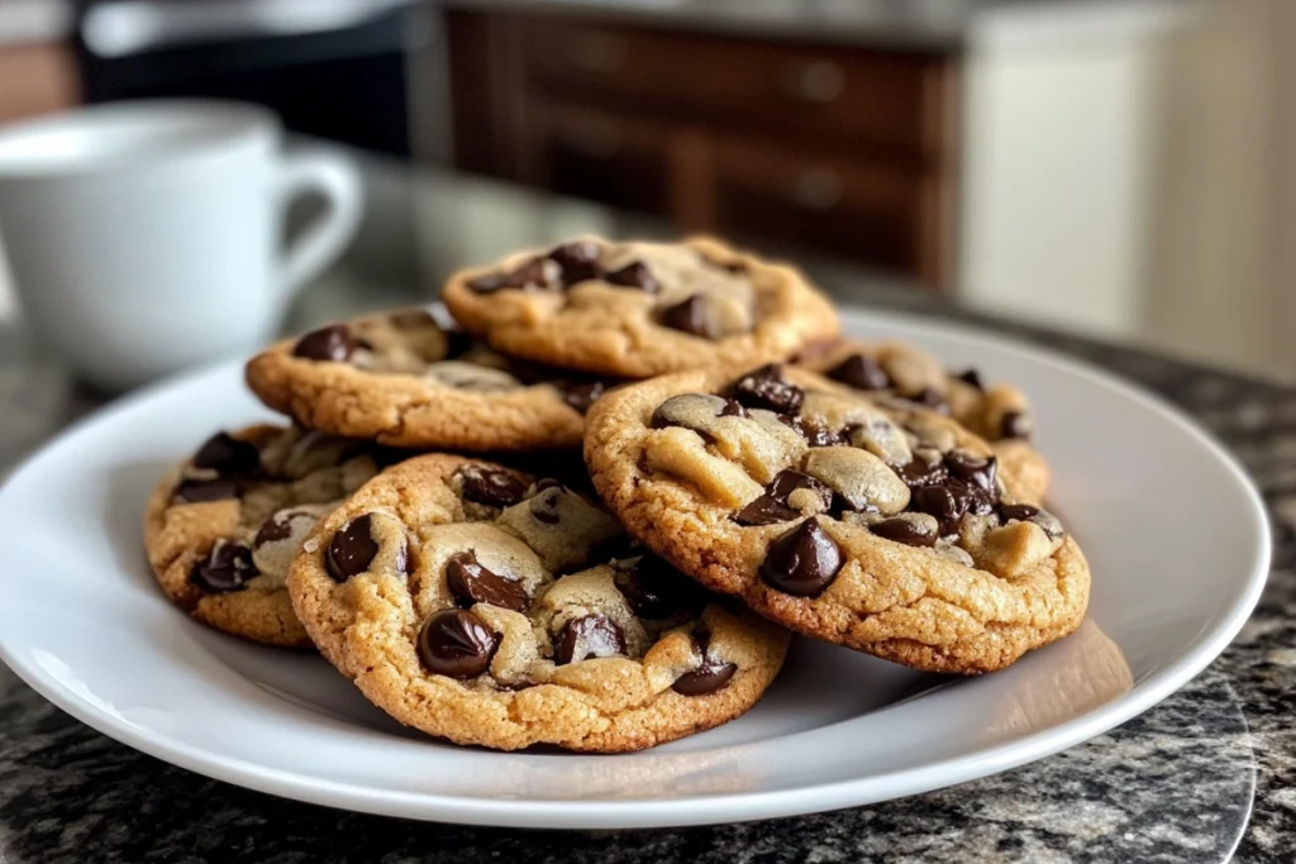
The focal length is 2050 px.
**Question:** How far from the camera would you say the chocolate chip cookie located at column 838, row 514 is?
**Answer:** Roughly 33.6 cm.

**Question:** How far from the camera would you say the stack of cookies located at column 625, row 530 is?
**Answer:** Roughly 34.4 cm.

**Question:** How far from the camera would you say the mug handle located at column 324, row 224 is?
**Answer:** Roughly 52.7 cm.

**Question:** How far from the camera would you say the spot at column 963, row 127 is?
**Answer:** Roughly 76.2 cm.

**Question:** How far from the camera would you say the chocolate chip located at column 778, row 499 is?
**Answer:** Roughly 33.5 cm.

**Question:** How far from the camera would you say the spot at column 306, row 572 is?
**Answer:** Roughly 33.3 cm.

